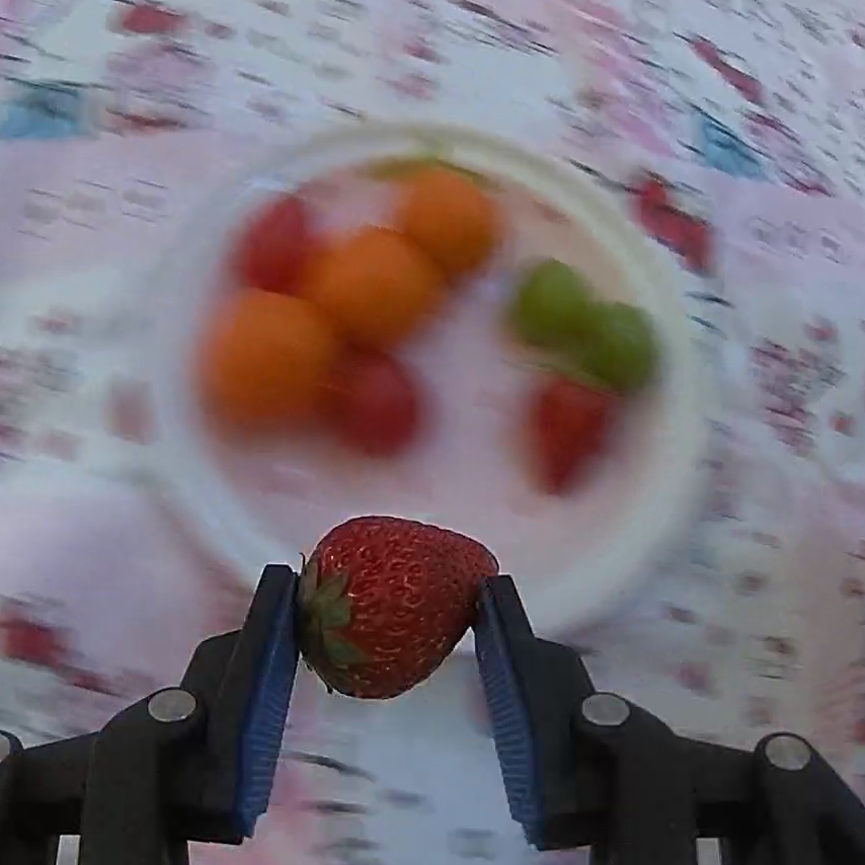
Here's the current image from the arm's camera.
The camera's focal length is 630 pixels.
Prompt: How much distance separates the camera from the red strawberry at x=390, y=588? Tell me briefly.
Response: It's 4.4 inches away.

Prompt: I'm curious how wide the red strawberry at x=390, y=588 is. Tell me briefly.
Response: About 1.3 inches.

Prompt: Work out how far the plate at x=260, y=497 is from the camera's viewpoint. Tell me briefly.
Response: Roughly 7.3 inches.

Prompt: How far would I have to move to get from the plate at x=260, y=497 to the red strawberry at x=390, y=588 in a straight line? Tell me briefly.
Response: They're about 3.2 inches apart.

